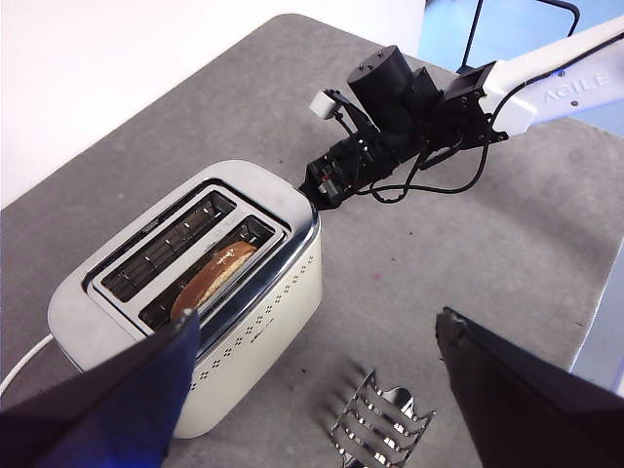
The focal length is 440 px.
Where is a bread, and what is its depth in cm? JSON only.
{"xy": [214, 282], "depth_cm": 39.5}
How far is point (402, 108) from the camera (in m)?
0.49
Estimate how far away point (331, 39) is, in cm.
91.9
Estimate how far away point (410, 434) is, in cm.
48.0
